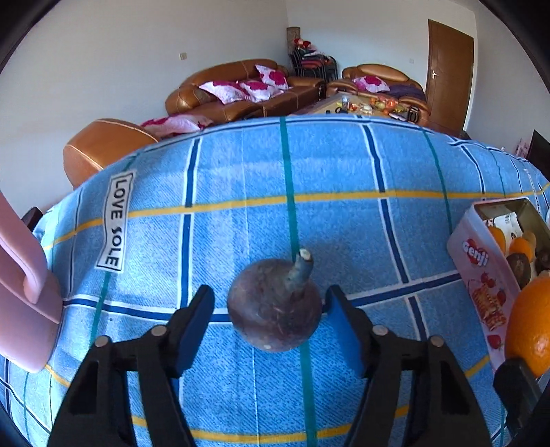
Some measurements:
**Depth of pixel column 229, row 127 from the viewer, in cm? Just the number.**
17.5

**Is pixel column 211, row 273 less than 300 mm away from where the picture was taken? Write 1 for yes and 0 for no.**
1

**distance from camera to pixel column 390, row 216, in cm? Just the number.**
14.9

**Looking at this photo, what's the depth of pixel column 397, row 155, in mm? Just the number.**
156

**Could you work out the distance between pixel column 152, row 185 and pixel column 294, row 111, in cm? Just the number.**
240.7

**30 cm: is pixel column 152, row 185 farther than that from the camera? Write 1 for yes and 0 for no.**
0

